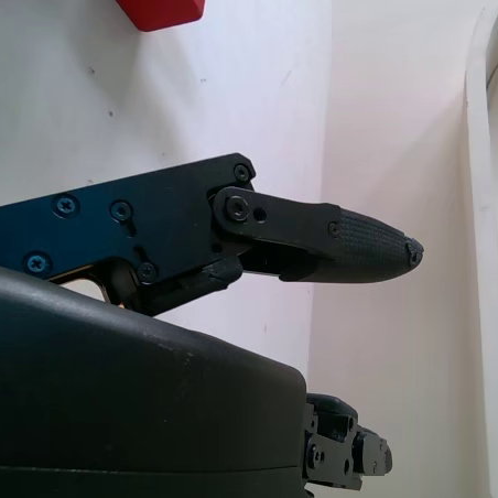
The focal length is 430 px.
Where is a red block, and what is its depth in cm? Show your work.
Position in the image: (162, 17)
Endpoints: (128, 15), (202, 15)
Apparent size = 202 - 128 = 74 px
True size: about 4.8 cm
Depth = focal length * true size / apparent size = 430 * 4.8 / 74 = 27.9 cm
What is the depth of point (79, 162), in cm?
24.4
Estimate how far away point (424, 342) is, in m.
0.755
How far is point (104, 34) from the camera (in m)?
0.264
